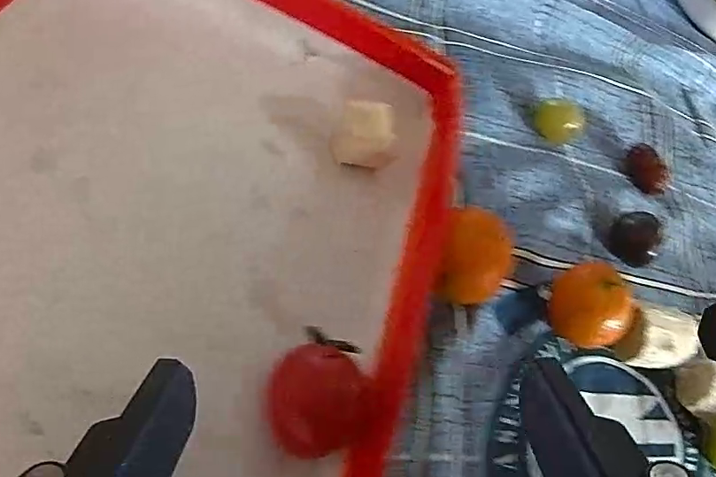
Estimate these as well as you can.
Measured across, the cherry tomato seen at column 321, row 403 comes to 0.029 m.
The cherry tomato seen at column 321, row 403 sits 0.143 m from the camera.
